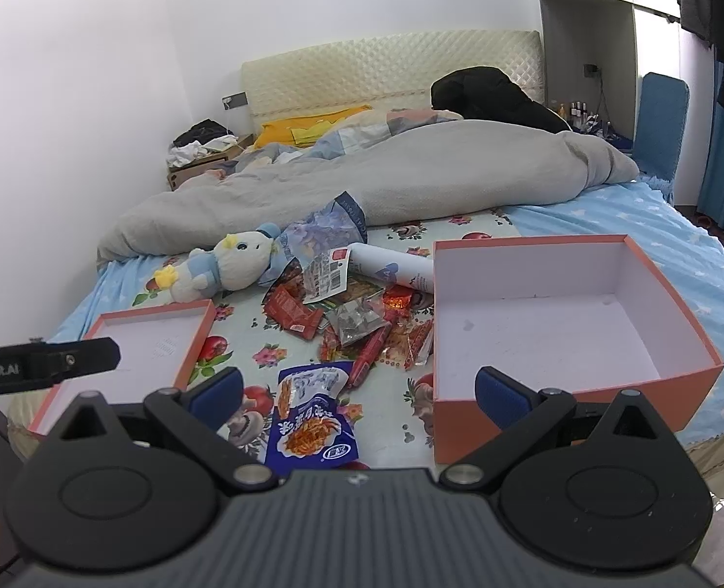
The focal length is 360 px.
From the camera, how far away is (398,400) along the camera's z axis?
1.478ft

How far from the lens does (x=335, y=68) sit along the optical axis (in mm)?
1780

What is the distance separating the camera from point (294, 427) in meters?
0.427

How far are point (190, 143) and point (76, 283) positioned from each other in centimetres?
111.0

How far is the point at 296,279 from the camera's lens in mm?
666

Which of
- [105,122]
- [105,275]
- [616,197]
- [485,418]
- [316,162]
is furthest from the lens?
[105,122]

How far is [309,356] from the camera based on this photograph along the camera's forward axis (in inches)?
21.47

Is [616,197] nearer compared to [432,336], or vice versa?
[432,336]

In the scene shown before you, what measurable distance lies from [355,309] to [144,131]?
1.826 m

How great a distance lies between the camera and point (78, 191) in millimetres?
1153

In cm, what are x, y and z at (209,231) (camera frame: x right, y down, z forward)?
(-38.7, -15.6, 85.3)

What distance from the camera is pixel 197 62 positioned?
1.832m

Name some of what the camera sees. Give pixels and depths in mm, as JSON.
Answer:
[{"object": "deeper box", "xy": [558, 324], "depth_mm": 503}]

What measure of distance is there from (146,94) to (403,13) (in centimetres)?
154.5

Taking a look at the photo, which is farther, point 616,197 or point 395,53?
point 395,53

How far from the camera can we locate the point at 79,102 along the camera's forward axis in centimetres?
106.0

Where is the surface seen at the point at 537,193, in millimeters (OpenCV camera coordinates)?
(439, -249, 804)

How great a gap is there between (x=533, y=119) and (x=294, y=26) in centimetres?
152.8
